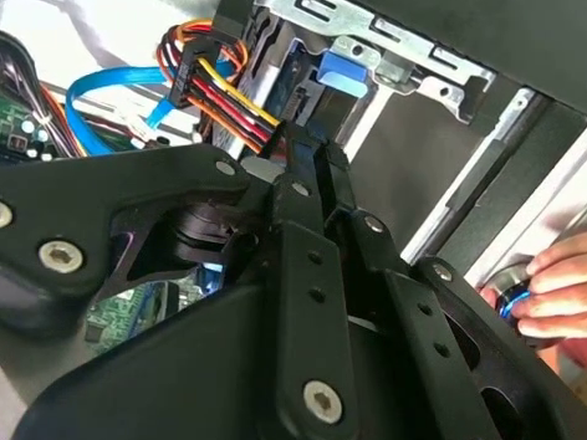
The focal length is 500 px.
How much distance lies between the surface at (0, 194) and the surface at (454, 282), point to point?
About 9.5 cm.

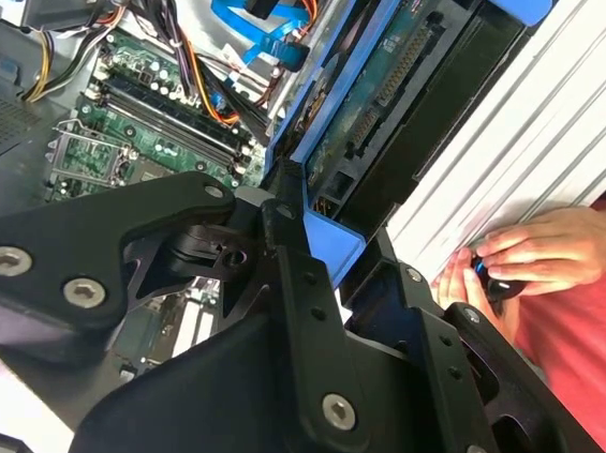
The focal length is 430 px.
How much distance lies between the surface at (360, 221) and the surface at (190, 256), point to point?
About 5.2 cm.

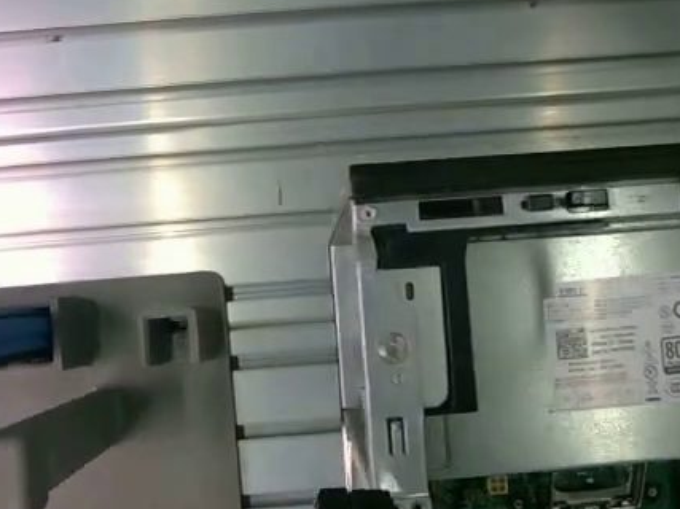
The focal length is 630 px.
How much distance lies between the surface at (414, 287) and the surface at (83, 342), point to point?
About 21.6 cm.

